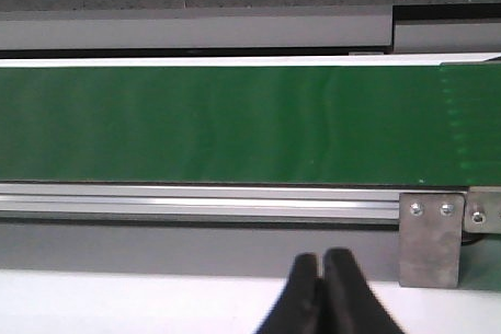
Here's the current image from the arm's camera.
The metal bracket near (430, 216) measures 0.032 m across.
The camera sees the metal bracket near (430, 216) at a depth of 0.287 m.
